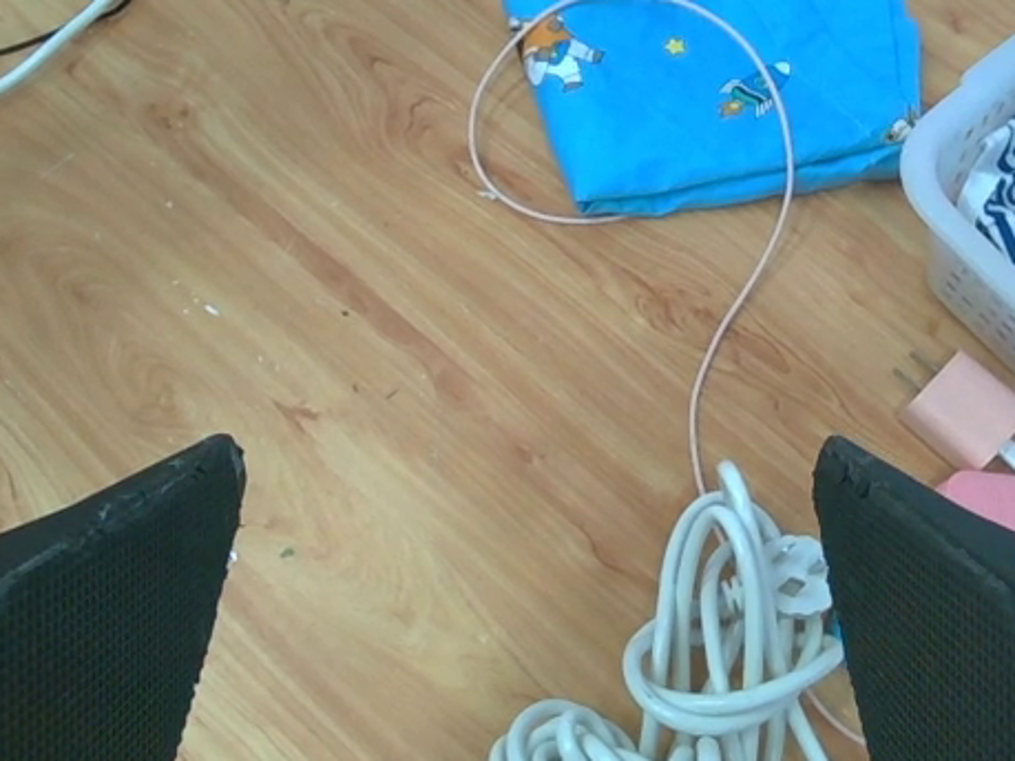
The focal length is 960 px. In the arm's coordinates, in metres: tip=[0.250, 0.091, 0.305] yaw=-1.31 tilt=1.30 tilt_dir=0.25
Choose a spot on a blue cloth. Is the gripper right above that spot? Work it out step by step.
Blue cloth: at (646, 82)
Going straight down, the gripper lands at: (540, 658)
Gap right in the picture ≈ 0.053 m
Gap up in the picture ≈ 0.285 m
Picture right, in the arm's axes = (cos(yaw), sin(yaw)) = (cos(-1.31), sin(-1.31)) = (0.258, -0.966)
Picture up, in the arm's axes = (-sin(yaw), cos(yaw)) = (0.966, 0.258)
Move = gap right × picture right + gap up × picture up = 0.053 × (0.258, -0.966) + 0.285 × (0.966, 0.258) = (0.289, 0.022) m
Goal = tip + move = (0.250, 0.091) + (0.289, 0.022) = (0.539, 0.113) m
Distance to move = √(0.289² + 0.022²) = 0.290 m
Lined up (within 0.02 m)? 0.290 ≥ 0.02, so no
